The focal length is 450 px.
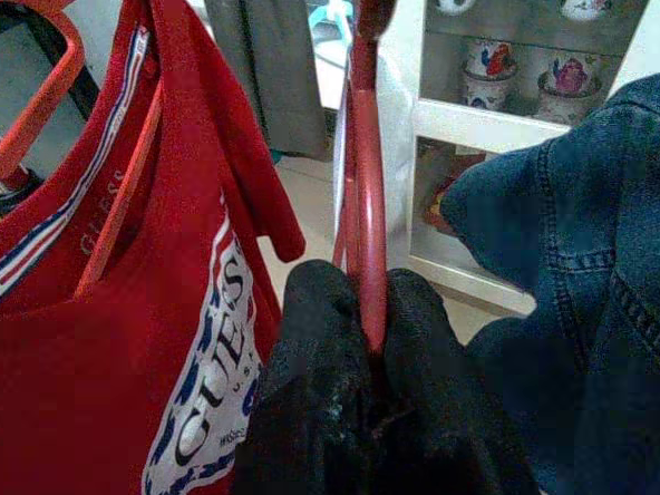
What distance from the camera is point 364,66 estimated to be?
9.7 centimetres

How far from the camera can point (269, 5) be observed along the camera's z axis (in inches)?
37.84

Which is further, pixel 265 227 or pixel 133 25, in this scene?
pixel 265 227

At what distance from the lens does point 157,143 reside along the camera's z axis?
0.243 meters

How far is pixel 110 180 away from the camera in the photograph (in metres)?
0.226

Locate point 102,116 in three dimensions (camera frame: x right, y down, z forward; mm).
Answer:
(-114, -66, 223)

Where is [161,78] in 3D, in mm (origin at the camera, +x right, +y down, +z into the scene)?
(-93, -93, 246)

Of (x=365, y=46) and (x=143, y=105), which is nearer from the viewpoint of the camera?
(x=365, y=46)

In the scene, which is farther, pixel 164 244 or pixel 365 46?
pixel 164 244

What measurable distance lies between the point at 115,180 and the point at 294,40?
2.946 feet

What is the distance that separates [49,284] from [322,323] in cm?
16.7

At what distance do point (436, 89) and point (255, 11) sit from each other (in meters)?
0.512

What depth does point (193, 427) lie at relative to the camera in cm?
29.3

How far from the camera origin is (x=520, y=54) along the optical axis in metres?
0.711

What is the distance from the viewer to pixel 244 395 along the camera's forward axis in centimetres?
36.3

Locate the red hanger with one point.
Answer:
(366, 204)

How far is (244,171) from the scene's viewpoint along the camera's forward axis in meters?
0.414

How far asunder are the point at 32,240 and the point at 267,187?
0.270 metres
